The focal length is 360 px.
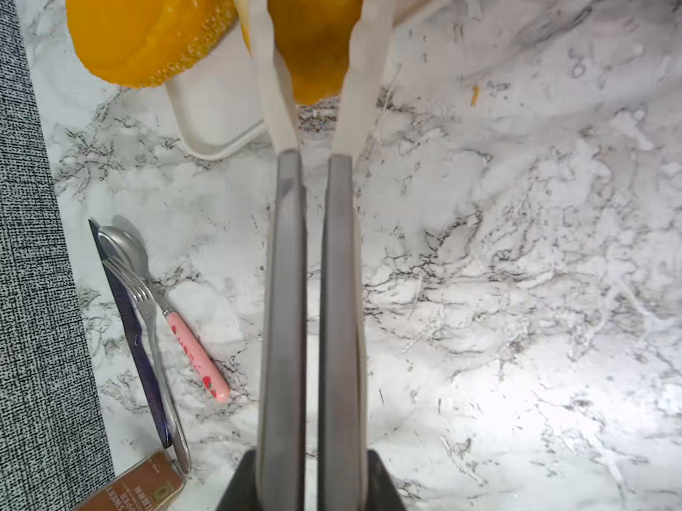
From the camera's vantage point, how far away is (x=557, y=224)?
0.185m

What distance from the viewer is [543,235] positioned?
0.616 ft

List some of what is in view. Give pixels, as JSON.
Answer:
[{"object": "orange roll", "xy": [312, 37]}]

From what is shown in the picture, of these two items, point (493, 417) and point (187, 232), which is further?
point (187, 232)

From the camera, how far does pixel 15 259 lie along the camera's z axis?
1.171 ft

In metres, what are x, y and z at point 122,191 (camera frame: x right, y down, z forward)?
(-0.196, -0.053, 0.302)

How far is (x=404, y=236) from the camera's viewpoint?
21.3cm

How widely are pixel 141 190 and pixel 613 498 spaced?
14.24 inches

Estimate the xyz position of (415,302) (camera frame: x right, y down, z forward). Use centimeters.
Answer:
(4.2, 2.6, 21.5)

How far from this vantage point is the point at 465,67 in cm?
19.1

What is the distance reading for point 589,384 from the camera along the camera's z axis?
0.187 meters

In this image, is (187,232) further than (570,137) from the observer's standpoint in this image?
Yes

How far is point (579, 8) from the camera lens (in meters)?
0.173

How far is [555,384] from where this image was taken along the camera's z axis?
19.3 centimetres

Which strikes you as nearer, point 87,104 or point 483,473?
point 483,473

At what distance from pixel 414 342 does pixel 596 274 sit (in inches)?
3.67

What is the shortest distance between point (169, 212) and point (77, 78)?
15.9cm

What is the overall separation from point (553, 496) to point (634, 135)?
171 mm
